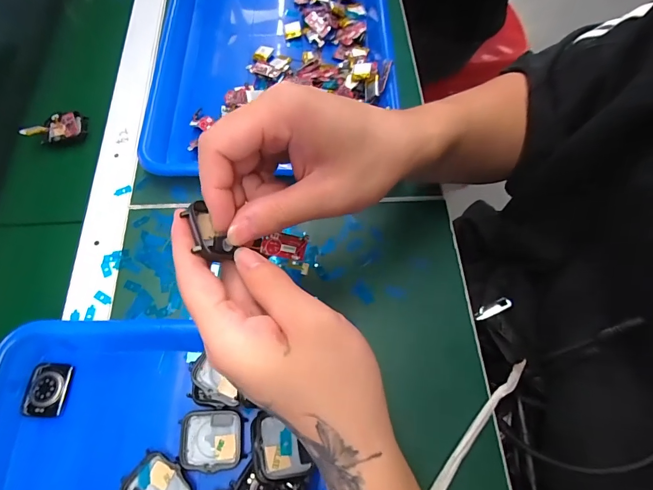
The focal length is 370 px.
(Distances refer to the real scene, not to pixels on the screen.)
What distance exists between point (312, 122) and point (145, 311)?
220 millimetres

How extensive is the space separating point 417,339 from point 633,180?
184mm

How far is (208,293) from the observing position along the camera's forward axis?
0.172m

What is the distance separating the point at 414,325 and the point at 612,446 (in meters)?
0.150

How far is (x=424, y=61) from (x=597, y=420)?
0.680 m

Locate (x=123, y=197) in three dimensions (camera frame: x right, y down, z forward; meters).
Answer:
(-0.197, -0.046, 0.340)

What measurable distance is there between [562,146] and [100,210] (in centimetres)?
39.2

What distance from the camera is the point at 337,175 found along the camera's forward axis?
7.60 inches

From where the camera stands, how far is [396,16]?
456mm

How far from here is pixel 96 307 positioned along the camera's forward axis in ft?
0.975

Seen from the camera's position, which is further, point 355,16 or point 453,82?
point 453,82

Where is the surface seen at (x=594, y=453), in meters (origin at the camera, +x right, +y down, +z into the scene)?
(0.188, 0.148, 0.290)

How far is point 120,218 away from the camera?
33.1cm

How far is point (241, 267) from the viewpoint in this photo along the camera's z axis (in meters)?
0.195

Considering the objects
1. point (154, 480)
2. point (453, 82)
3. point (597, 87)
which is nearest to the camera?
point (154, 480)

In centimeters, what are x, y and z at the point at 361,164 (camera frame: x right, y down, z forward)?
(1.7, -4.1, 19.5)

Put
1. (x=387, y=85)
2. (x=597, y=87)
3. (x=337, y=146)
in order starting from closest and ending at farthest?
1. (x=337, y=146)
2. (x=597, y=87)
3. (x=387, y=85)

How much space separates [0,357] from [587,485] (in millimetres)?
425

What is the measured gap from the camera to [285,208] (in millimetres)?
193

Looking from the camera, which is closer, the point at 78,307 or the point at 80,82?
the point at 78,307

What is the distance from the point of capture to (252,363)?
0.161m

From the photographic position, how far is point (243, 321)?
0.167m
